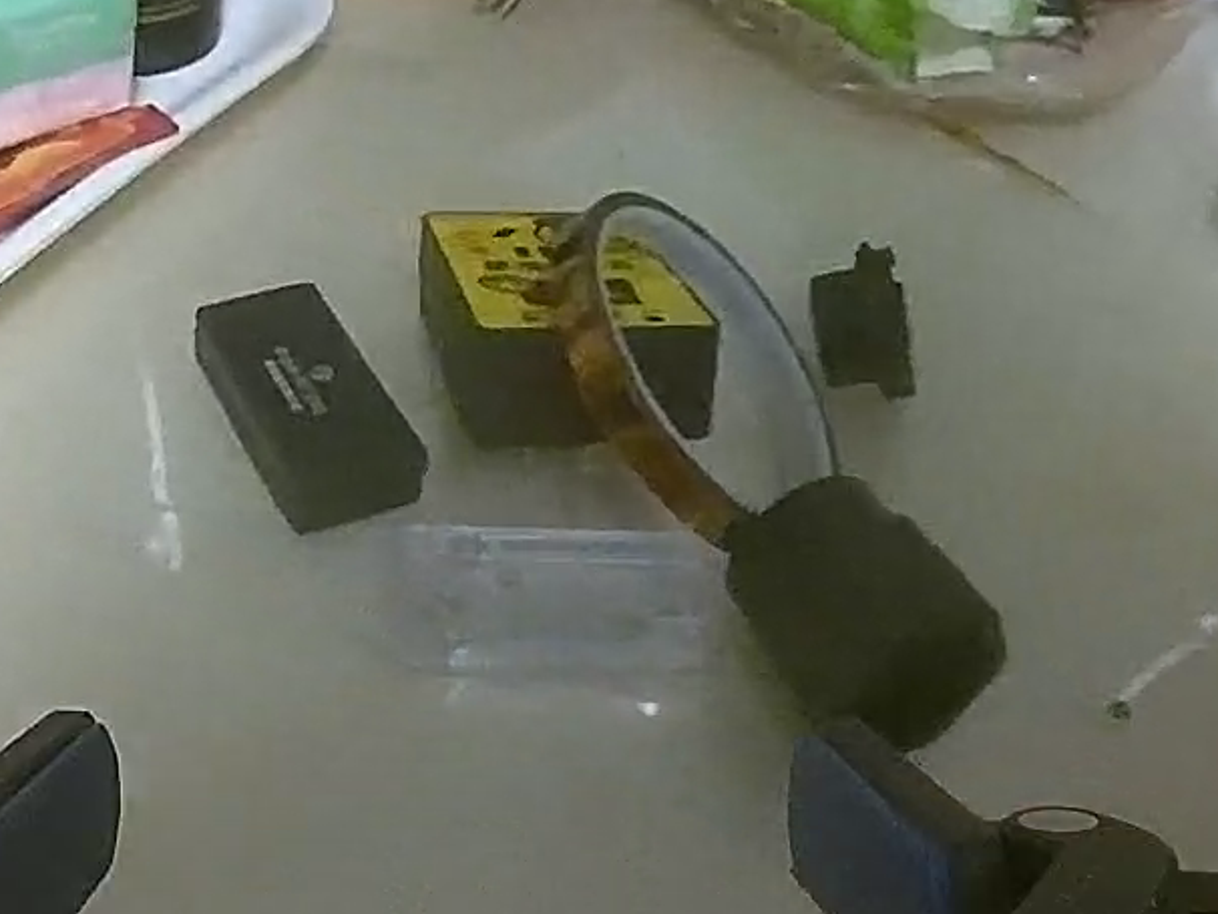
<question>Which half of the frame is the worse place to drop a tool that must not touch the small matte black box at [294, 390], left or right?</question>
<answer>left</answer>
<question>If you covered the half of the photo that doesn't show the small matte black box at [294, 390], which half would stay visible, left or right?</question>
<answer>left</answer>
